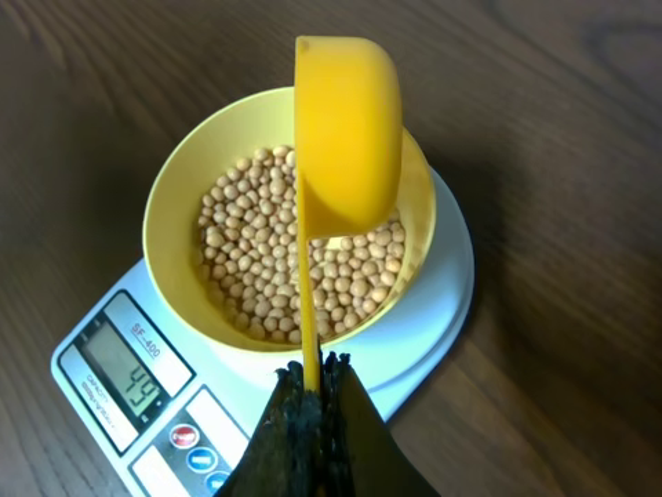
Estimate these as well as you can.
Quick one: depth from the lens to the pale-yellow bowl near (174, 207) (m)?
0.20

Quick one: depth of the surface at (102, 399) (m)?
0.22

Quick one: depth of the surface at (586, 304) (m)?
0.23

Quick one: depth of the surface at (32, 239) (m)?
0.28

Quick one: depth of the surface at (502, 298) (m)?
0.24

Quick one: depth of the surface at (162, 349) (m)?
0.23

